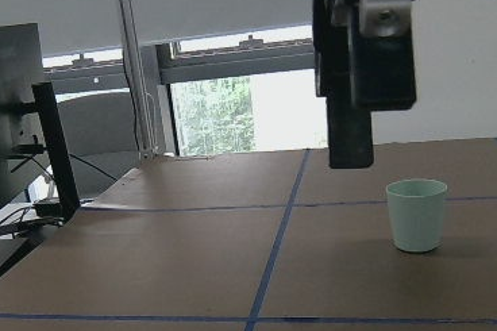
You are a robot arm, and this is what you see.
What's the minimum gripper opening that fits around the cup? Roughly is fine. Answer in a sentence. The real width of the cup is roughly 67 millimeters.
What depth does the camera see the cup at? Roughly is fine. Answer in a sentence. In camera coordinates, the cup has a depth of 801 millimeters.
